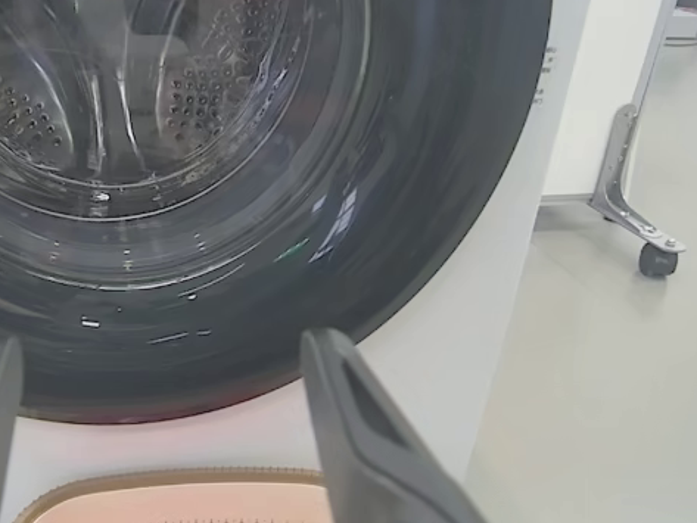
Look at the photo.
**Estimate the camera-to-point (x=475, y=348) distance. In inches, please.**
21.9

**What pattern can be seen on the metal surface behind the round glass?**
Clusters of small round holes

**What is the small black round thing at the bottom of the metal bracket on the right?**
A caster wheel

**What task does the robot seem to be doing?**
It seems to be working at a front-loading washing machine, perhaps to load or unload laundry.

